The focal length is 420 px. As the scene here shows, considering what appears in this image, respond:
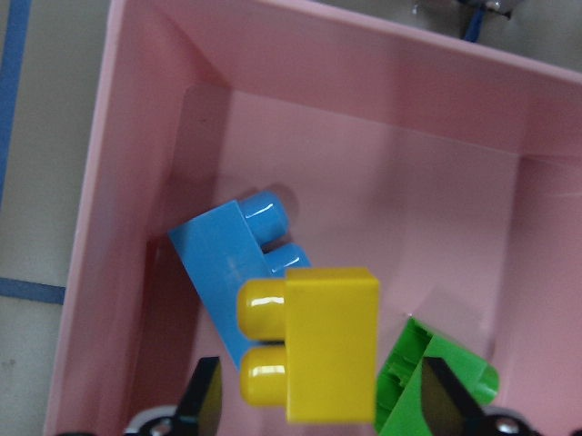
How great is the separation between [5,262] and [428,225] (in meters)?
0.25

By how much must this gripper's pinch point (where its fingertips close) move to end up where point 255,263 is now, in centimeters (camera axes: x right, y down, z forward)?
(-3.2, -3.4, 5.7)

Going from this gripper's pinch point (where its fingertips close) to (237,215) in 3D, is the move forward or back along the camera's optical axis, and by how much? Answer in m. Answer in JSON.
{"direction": "forward", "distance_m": 0.054}

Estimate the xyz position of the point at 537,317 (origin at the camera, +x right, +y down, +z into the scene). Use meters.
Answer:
(0.160, 0.066, 0.277)

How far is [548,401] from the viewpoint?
0.28 m

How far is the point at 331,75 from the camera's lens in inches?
7.43

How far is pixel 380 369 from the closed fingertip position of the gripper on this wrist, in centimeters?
11.3

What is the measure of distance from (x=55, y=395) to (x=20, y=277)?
4.54 inches

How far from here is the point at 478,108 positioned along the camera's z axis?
7.71 inches

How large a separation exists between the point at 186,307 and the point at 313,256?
0.08m

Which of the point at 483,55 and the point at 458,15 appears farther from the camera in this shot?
the point at 458,15

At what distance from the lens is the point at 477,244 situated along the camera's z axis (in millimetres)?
267

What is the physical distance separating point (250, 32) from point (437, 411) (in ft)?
0.50

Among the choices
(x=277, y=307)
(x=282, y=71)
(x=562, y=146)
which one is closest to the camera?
(x=277, y=307)

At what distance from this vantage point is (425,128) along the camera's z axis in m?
0.25

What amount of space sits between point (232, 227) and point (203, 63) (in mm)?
81

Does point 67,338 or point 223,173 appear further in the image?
point 223,173

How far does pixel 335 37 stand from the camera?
0.493 feet

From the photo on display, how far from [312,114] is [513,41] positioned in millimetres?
135

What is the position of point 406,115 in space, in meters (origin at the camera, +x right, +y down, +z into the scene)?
(0.061, -0.055, 0.228)

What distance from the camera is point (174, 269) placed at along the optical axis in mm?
242

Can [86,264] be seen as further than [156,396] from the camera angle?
No

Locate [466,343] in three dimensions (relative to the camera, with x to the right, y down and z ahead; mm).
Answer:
(111, 82, 272)

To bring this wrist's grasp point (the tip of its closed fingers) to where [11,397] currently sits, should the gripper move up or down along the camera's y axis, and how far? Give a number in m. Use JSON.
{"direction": "down", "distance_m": 0.046}

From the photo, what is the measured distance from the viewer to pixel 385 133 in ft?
0.83

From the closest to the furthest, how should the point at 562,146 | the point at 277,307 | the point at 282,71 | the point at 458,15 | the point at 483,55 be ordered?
1. the point at 483,55
2. the point at 277,307
3. the point at 282,71
4. the point at 562,146
5. the point at 458,15

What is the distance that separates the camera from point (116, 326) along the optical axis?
0.20 metres
